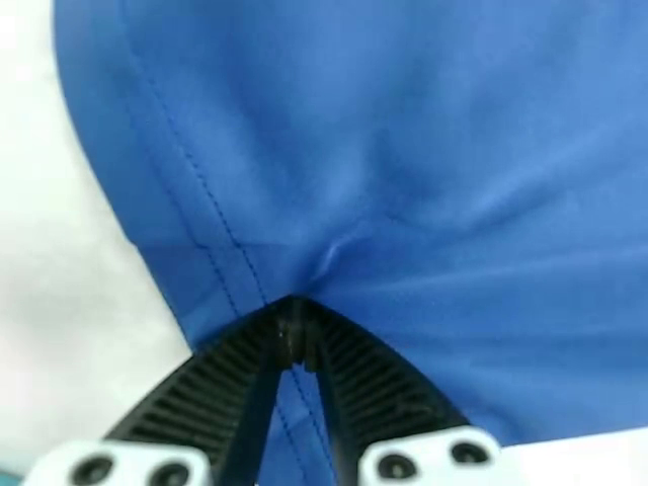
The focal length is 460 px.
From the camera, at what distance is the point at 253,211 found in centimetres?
10.8

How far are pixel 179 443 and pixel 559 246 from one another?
0.326 feet

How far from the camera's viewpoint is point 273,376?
0.349ft

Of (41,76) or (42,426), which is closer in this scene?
(41,76)

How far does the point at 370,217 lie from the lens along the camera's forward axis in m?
0.11

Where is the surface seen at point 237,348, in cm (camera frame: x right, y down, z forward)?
(-1.9, 2.4, 10.2)

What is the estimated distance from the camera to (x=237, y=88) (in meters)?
0.10

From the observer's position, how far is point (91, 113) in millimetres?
97

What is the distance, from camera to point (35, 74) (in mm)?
97

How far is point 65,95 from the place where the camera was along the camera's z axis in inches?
3.85

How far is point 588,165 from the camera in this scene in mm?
110

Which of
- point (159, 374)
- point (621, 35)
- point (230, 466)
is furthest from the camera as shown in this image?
point (159, 374)

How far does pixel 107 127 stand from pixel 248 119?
3.0 centimetres

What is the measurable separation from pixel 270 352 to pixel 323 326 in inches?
0.57

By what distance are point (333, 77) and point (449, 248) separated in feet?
0.17

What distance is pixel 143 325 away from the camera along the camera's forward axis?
0.398 ft

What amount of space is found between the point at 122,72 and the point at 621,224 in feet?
0.40

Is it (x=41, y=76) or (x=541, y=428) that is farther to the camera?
(x=541, y=428)

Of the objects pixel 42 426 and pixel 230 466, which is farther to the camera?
pixel 42 426

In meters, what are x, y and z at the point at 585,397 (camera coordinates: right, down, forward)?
(0.076, 0.044, 0.132)

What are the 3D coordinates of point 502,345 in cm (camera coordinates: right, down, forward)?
(5.0, 2.9, 12.7)

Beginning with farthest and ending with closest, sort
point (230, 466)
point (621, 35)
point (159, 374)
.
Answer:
point (159, 374) → point (621, 35) → point (230, 466)
